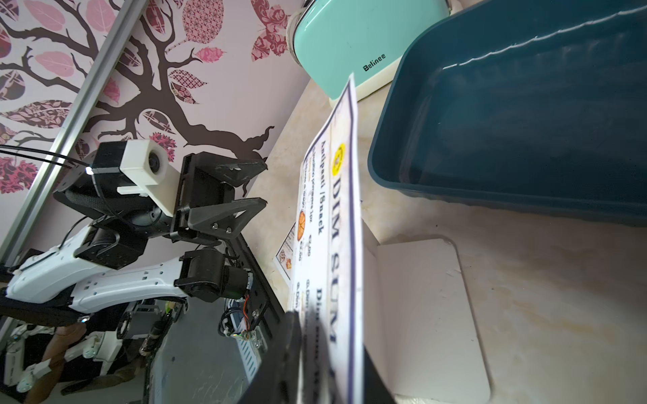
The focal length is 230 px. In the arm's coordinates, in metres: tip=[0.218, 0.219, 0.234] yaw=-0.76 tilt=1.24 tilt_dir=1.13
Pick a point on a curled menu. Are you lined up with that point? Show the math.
Curled menu: pixel (327, 298)
Going straight down, the gripper lands at: (316, 323)
Gap right in the picture ≈ 0.019 m
Gap up in the picture ≈ 0.003 m
Picture right, in the arm's axes = (cos(yaw), sin(yaw)) = (cos(-0.76), sin(-0.76)) = (0.725, -0.689)
Picture up, in the arm's axes = (-sin(yaw), cos(yaw)) = (0.689, 0.725)
Move = gap right × picture right + gap up × picture up = 0.019 × (0.725, -0.689) + 0.003 × (0.689, 0.725) = (0.016, -0.011) m
Target = tip + move = (0.218, 0.219) + (0.016, -0.011) = (0.234, 0.208) m
Distance to move = √(0.016² + (-0.011)²) = 0.019 m
Lined up (within 0.02 m)? 0.019 < 0.02, so yes
